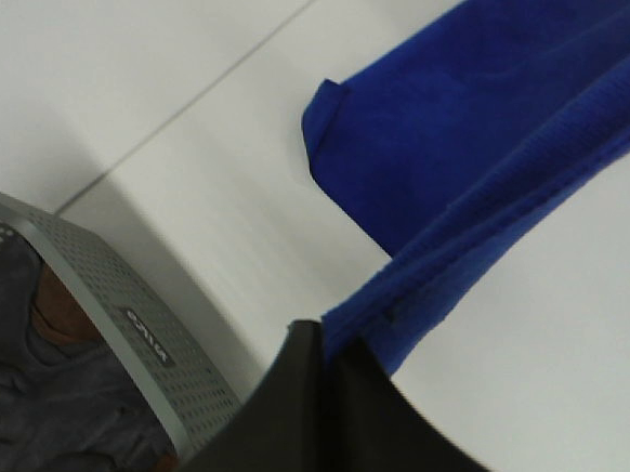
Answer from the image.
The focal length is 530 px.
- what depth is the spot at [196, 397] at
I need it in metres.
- 0.361 m
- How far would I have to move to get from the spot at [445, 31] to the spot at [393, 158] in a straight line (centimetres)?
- 13.4 cm
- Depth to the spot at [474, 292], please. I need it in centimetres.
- 45.2 cm
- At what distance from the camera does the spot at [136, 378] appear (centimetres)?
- 31.6 cm
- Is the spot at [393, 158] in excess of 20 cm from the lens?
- yes
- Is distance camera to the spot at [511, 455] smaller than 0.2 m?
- no
